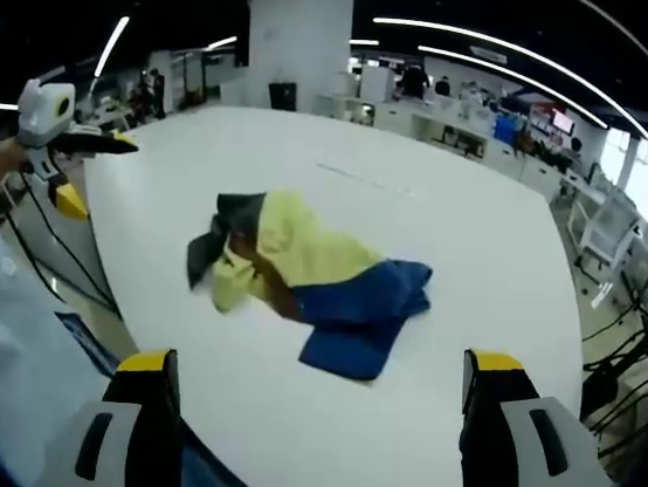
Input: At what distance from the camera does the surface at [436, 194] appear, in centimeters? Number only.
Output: 57.8
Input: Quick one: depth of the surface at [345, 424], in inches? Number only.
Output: 7.4
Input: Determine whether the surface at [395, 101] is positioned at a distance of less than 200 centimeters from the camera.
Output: No.
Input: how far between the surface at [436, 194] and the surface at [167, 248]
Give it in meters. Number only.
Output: 0.606
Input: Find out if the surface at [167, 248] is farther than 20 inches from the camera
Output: No.
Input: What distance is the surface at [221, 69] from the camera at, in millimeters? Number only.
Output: 5311
